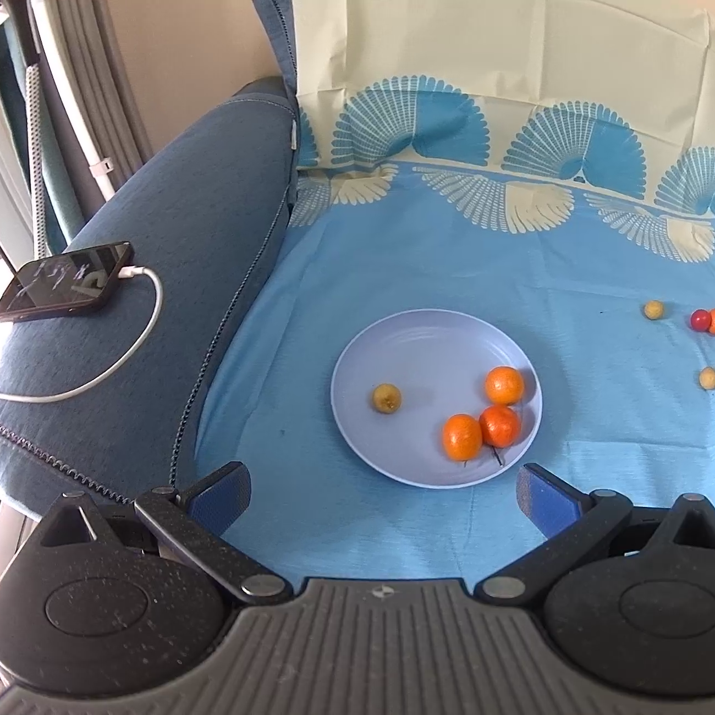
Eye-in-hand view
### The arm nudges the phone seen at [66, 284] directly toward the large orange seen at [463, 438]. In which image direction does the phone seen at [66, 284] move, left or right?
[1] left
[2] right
[2] right

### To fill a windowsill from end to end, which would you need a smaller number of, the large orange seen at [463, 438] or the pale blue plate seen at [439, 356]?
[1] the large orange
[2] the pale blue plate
[2] the pale blue plate

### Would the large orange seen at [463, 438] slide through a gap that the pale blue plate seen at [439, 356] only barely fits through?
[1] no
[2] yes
[2] yes

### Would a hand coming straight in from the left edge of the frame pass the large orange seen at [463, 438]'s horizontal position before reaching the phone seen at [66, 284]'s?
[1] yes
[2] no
[2] no

